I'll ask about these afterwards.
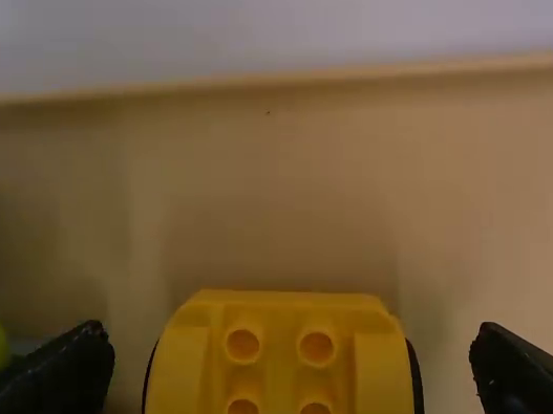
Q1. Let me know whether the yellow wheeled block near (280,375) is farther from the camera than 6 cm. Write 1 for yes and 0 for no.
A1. 1

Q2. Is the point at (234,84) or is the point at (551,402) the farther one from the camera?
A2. point at (234,84)

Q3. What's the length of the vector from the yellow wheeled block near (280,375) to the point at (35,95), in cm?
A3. 9.8

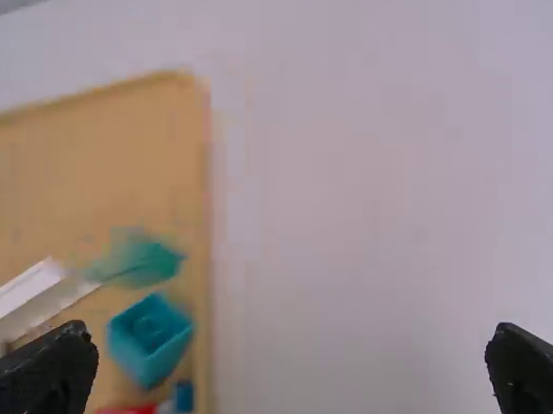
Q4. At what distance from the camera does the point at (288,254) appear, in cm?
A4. 22.8

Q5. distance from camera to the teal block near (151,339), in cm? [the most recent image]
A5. 20.8

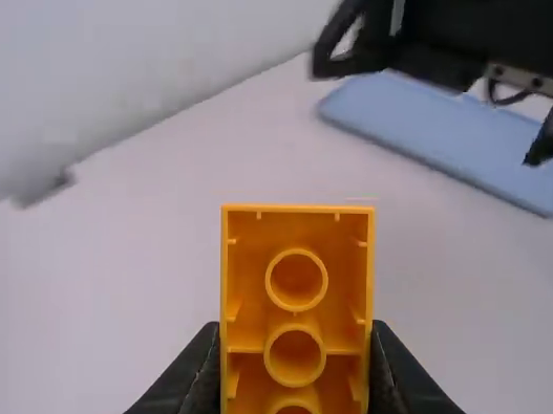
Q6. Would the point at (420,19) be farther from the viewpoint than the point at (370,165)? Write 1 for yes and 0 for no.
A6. 0

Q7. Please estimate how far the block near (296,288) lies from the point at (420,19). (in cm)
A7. 19.4

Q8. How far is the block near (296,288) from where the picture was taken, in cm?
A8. 8.9

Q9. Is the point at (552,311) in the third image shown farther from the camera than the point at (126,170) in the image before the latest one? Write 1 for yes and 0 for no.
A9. 1

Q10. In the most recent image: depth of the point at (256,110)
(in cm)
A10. 62.7

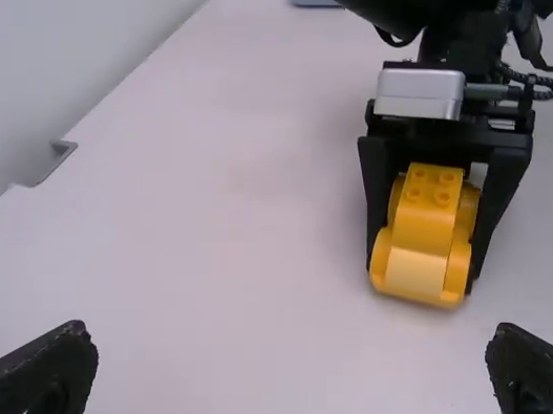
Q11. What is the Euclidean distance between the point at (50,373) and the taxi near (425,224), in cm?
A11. 20.0

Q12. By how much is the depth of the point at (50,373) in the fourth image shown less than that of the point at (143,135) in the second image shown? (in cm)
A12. 20.4

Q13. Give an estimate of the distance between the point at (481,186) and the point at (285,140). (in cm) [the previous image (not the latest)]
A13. 27.6

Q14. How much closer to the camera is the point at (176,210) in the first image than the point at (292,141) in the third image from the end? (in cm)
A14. 13.8

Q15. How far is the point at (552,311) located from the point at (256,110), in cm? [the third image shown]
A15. 45.8

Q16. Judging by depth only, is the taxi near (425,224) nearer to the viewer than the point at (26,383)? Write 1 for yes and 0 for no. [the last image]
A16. 0

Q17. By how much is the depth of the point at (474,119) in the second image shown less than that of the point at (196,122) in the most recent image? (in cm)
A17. 20.3

